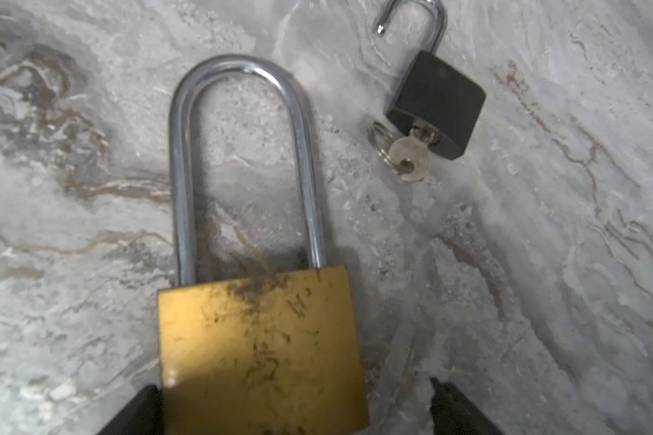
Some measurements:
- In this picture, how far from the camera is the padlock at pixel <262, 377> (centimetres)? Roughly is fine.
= 9
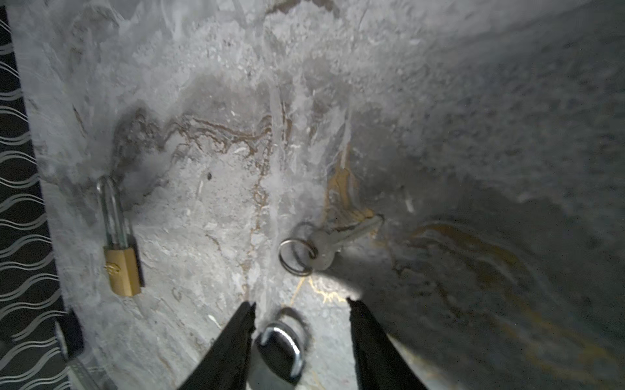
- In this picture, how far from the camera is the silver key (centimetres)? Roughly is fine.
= 10
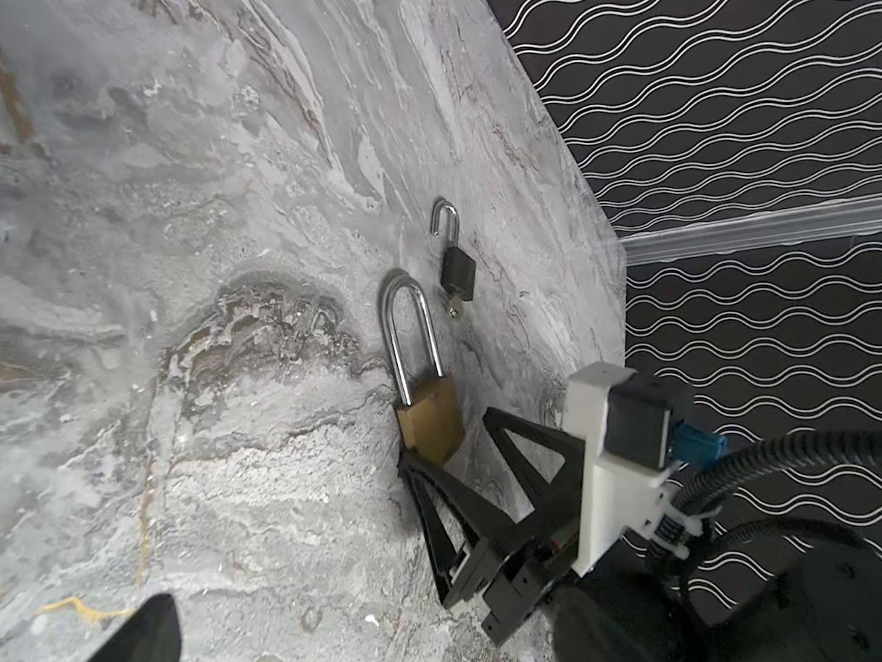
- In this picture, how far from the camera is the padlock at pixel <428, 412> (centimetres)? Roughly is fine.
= 31
